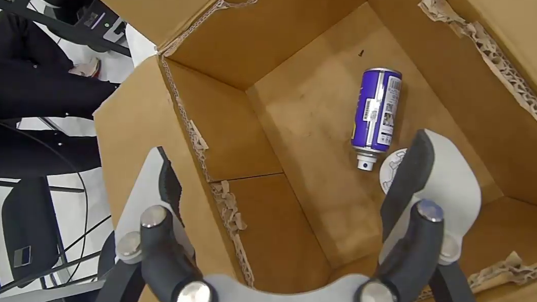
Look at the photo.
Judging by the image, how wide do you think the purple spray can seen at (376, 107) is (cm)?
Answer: 4.4 centimetres.
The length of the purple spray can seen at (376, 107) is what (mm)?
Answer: 118 millimetres.
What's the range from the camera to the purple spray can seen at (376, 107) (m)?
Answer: 0.272 metres.
